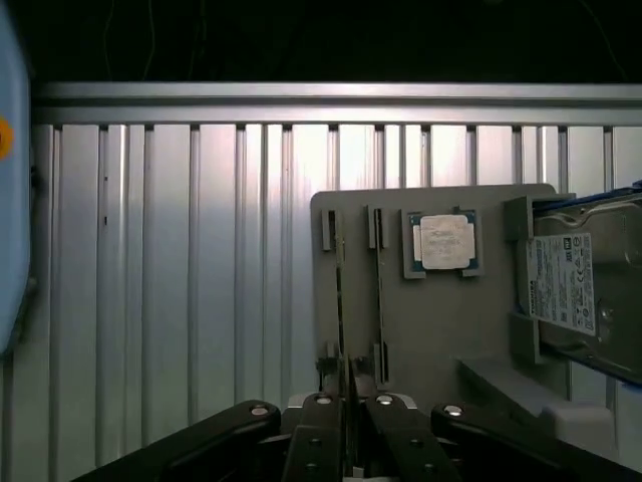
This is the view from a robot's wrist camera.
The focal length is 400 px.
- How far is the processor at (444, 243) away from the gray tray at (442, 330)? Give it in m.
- Just about 0.073 m.
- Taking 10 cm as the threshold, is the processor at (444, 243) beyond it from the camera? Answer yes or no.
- Yes.
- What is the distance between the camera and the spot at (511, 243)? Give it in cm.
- The depth is 33.0 cm.
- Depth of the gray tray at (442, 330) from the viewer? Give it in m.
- Its depth is about 0.327 m.
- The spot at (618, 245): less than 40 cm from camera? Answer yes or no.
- Yes.
